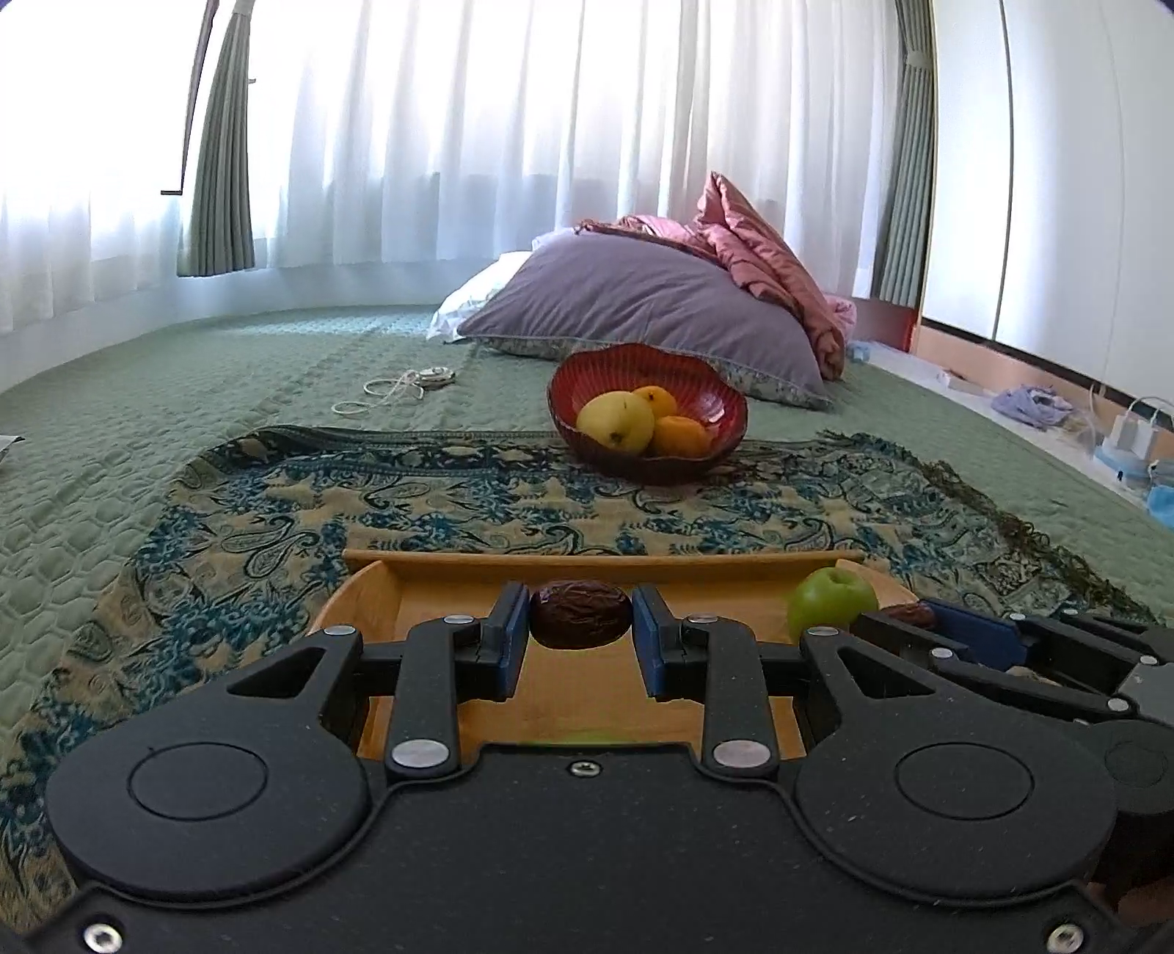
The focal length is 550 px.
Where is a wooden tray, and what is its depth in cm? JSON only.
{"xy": [602, 567], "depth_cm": 35.0}
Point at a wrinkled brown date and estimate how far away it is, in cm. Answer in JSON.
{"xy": [580, 613], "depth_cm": 14.1}
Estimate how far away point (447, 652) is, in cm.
8.6
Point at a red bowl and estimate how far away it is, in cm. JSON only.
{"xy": [709, 401], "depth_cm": 61.5}
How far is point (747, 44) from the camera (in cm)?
130.0
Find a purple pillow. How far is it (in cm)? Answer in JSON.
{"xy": [646, 301], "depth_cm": 93.7}
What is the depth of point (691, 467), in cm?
52.2
